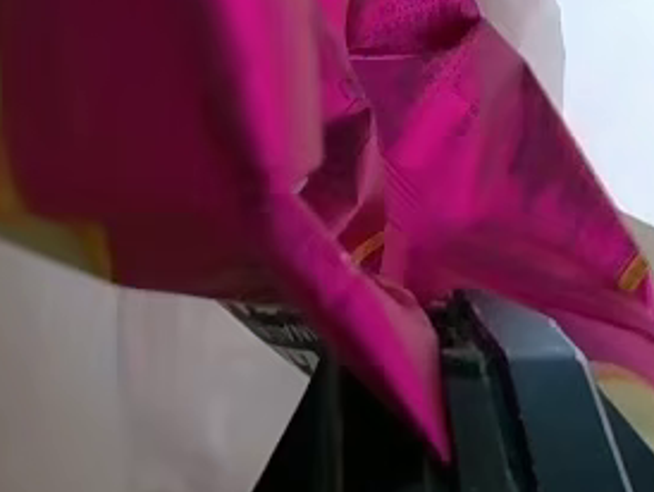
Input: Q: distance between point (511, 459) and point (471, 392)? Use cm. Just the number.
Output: 0.6
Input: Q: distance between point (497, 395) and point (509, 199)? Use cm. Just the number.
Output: 5.8
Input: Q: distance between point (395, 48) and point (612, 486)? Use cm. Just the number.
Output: 6.6
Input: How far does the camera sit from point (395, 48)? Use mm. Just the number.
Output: 114
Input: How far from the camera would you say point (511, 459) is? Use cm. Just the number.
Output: 6.4
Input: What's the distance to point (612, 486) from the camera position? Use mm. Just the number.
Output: 62
